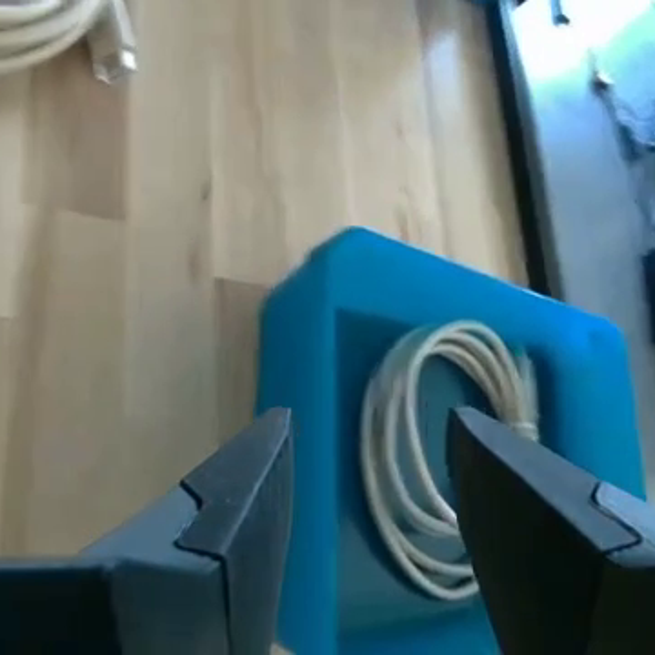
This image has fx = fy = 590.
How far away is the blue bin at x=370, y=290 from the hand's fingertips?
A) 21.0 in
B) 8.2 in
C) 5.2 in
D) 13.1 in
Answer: B) 8.2 in
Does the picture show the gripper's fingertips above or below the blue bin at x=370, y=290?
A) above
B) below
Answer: B) below
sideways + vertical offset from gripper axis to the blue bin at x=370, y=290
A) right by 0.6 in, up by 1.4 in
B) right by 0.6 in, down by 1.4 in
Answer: B) right by 0.6 in, down by 1.4 in
